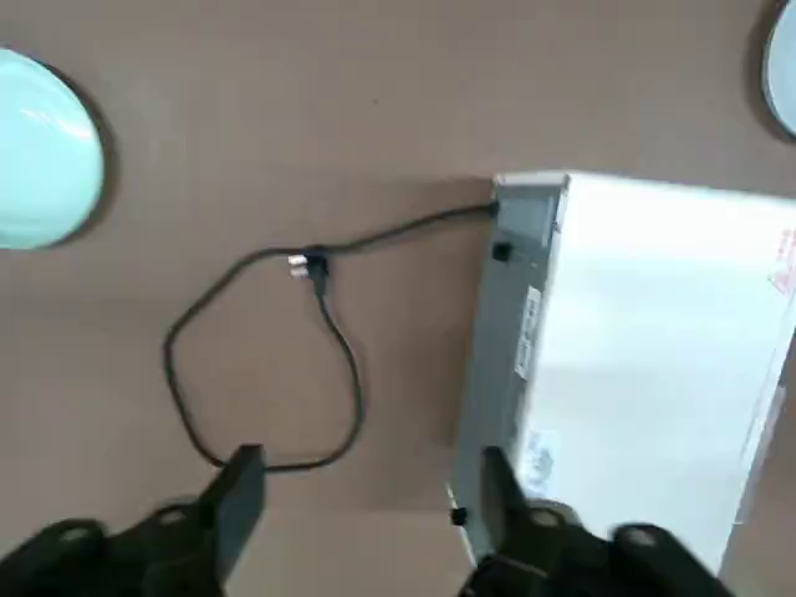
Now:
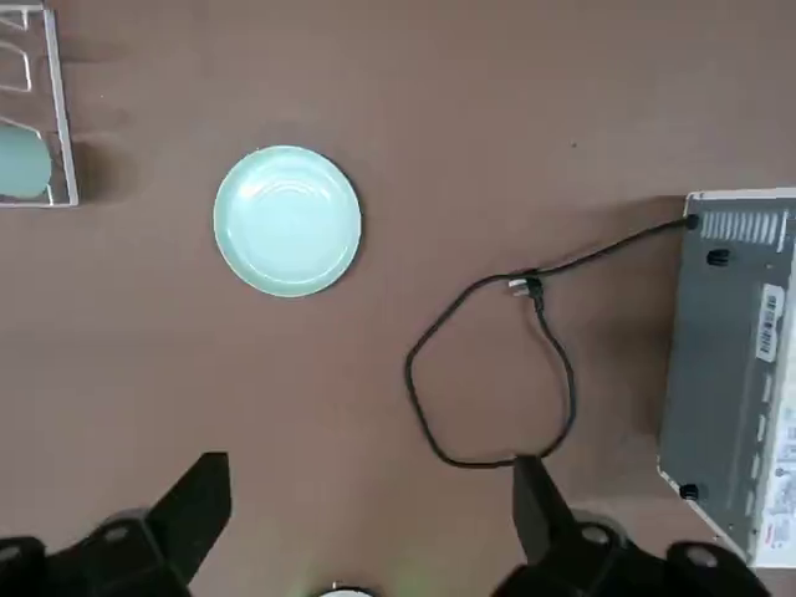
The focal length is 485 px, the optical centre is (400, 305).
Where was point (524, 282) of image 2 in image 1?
[304, 261]
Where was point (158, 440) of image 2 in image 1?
out of view
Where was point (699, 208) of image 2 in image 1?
[499, 193]
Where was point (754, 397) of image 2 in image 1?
[509, 419]
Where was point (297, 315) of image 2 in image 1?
[24, 272]
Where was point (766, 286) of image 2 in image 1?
[530, 289]
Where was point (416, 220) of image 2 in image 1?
[178, 171]
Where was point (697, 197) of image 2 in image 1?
[500, 180]
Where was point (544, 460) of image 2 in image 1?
[326, 469]
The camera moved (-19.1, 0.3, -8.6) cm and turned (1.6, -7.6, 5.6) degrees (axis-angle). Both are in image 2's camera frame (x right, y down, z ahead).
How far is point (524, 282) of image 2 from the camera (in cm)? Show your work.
In image 1: (304, 261)
Lens distortion: small
Without the rotation = (304, 261) rotated by (-1.6, 7.6, -5.6) degrees = (366, 282)
Parallax in x = 366 - 524 = -158 px
Pixels from centre = 366 - 400 = -34 px
Depth = (focal length * move right - pixels from centre * move ahead) / parallax = (485 * (-19.1) - (-34) * (-8.6)) / (-158) = (-9263.5 - 292.4) / (-158) = -9555.9 / (-158) = 60.5 cm
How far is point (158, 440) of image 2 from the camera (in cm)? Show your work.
In image 1: out of view, so can't triangulate
Depth ≈ 68.4 cm
